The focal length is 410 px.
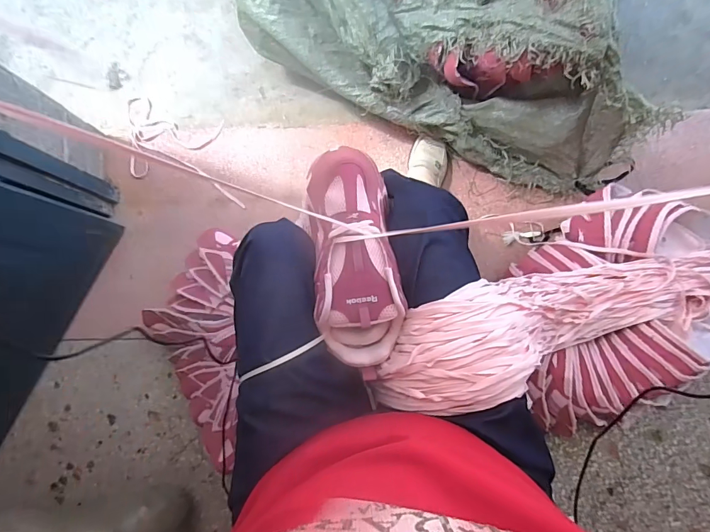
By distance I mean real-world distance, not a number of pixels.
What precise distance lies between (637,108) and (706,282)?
14.56 inches

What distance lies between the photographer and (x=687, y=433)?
901 mm

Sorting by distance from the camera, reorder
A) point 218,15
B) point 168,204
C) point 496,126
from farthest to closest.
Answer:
point 218,15, point 168,204, point 496,126

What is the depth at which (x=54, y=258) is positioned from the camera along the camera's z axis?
80.7 cm

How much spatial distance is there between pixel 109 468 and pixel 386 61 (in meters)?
1.059

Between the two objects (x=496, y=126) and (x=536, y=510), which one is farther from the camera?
(x=496, y=126)

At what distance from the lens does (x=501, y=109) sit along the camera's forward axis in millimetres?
850

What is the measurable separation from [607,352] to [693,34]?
975 millimetres

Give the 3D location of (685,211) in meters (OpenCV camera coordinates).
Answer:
(0.633, -0.104, 0.785)

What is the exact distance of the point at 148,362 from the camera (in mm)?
927

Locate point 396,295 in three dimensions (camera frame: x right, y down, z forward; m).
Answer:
(0.046, 0.033, 0.457)

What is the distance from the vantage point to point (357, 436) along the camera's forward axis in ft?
1.276

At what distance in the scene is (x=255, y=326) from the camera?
18.68 inches

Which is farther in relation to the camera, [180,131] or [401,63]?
[180,131]

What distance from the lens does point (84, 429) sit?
0.937 metres

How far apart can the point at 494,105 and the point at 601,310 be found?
1.486 ft

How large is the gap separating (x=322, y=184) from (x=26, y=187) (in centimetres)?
61.2

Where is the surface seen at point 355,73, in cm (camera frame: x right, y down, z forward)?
(0.2, -41.4, 88.1)

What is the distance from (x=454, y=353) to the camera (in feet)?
1.427

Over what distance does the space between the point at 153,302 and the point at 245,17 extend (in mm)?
677

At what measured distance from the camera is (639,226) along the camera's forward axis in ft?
2.586

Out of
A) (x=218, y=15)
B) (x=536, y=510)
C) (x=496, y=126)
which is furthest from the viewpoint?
(x=218, y=15)

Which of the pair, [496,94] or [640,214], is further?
[496,94]
